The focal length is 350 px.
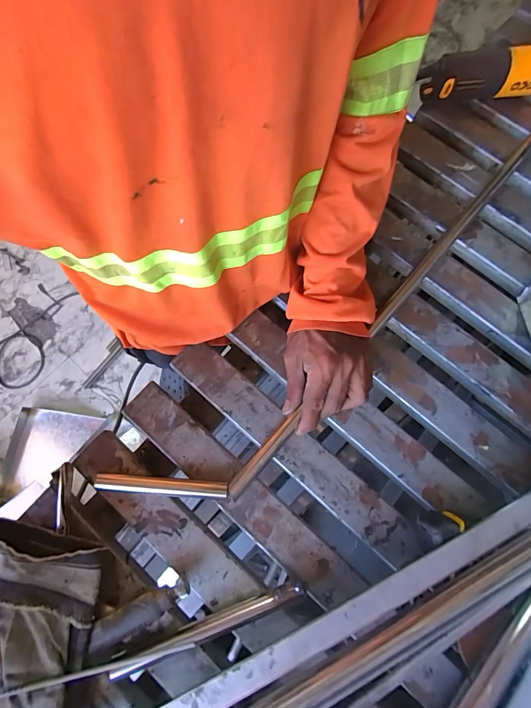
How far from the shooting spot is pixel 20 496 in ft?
3.477

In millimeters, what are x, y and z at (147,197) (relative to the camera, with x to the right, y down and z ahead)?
(-76, -100, 216)

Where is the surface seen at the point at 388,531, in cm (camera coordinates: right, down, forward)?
(13.0, 18.9, 38.1)

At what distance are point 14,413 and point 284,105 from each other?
1385mm

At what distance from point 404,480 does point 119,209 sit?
38.6 centimetres

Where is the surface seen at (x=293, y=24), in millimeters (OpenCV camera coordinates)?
(13, -158, 165)

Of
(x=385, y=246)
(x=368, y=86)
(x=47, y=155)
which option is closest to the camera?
(x=47, y=155)

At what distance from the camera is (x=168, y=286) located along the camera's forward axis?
0.323m

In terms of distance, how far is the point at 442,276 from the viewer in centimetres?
46.5

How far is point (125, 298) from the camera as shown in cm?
34.2

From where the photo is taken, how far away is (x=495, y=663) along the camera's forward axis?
1.156 feet

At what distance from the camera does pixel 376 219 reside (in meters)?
0.371

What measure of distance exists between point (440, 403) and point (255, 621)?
0.312 m

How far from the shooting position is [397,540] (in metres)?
0.380

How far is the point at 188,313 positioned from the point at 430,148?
17.10 inches

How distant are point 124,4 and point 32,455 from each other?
135.3 cm

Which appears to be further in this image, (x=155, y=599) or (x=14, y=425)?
(x=14, y=425)

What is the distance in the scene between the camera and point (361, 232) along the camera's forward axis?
14.57 inches

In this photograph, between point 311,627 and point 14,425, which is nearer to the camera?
point 311,627

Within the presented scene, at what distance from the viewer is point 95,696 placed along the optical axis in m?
0.325

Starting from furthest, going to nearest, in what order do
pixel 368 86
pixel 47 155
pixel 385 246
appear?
pixel 385 246 > pixel 368 86 > pixel 47 155

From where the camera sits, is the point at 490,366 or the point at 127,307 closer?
the point at 127,307

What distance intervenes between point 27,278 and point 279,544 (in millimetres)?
1472
